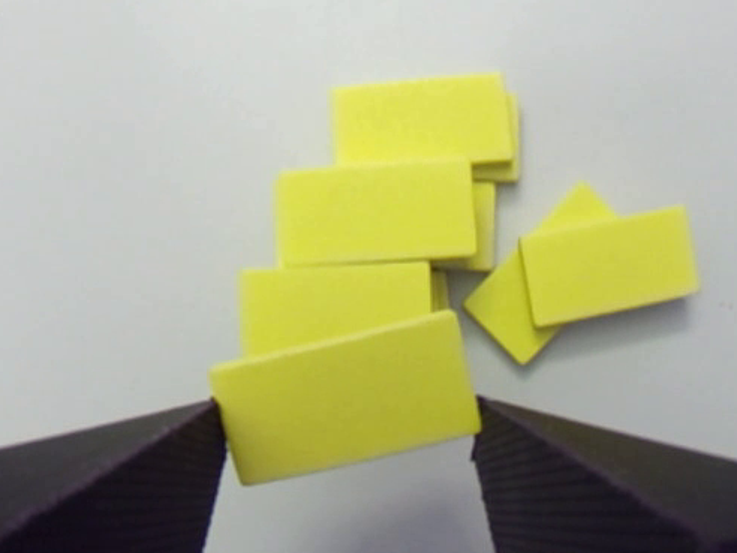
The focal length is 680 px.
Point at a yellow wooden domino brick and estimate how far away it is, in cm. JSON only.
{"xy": [310, 304], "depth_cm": 14.7}
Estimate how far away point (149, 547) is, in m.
0.093
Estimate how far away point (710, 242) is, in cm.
15.5
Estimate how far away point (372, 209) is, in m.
0.146
